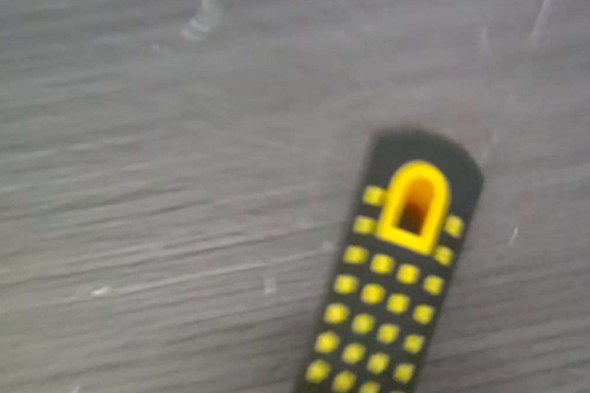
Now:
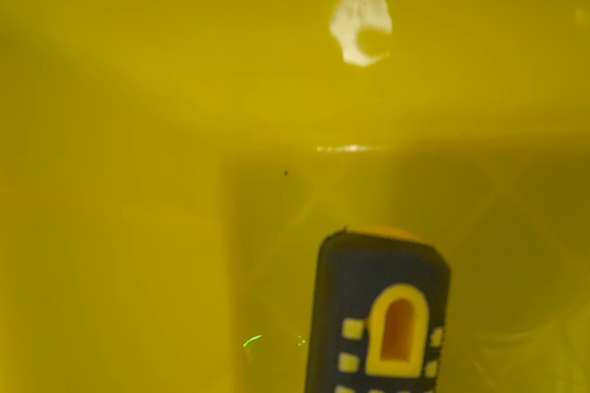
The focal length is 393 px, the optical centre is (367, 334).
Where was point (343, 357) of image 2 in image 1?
moved
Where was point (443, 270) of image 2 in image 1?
moved
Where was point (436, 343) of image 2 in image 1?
moved
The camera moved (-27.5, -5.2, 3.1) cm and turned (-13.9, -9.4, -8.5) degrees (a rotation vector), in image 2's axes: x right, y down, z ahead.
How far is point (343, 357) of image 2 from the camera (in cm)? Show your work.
Match in image 1: it moved, so can't triangulate
Depth by eye ~ 6.3 cm
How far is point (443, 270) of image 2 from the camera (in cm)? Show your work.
Match in image 1: it moved, so can't triangulate
Depth by eye ~ 6.3 cm
